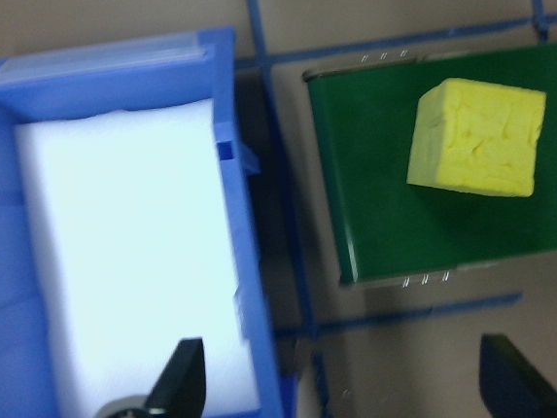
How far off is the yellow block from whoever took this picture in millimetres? 269
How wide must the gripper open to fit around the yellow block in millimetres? 77
